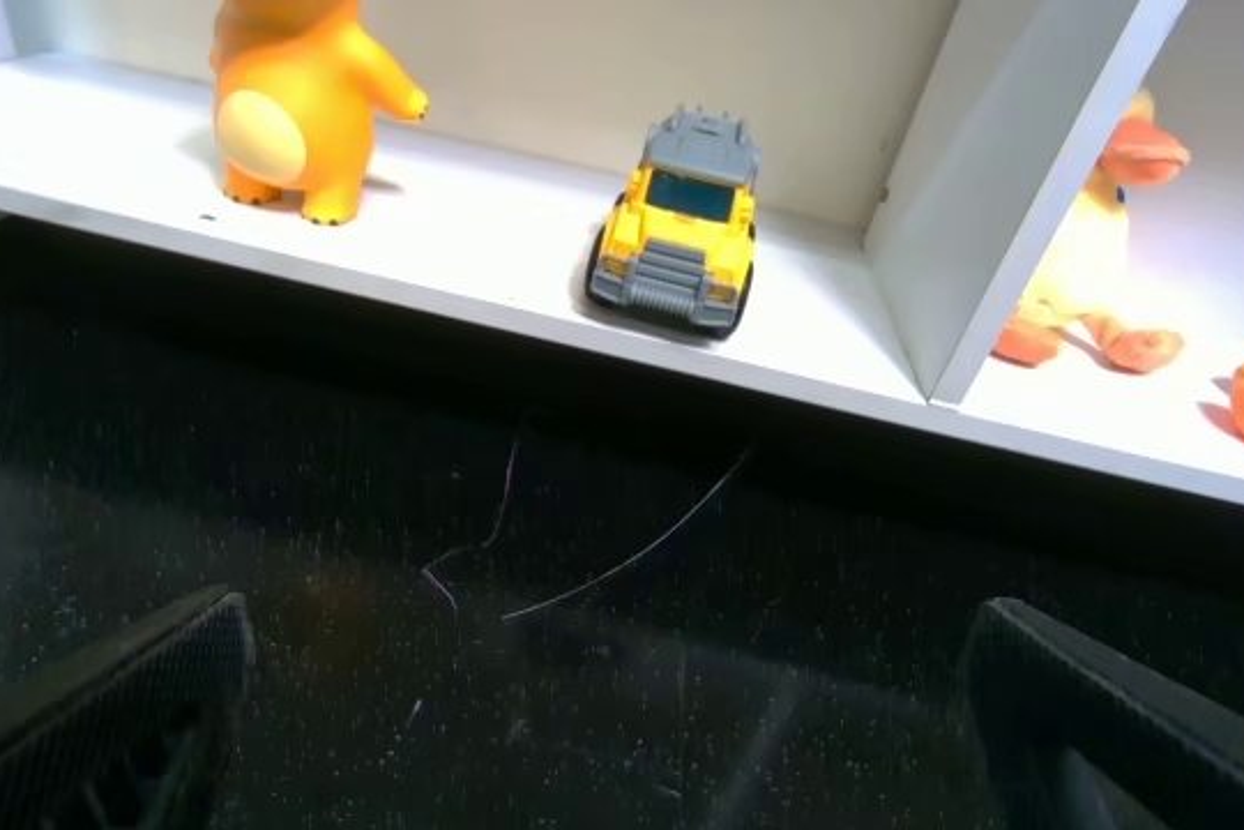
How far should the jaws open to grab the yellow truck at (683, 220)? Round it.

5 centimeters.

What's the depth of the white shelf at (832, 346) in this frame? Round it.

32 centimeters.

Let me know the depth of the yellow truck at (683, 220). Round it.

28 centimeters.

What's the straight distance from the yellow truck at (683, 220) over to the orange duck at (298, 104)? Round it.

16 centimeters.

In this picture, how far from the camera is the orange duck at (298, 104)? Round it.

29 centimeters.

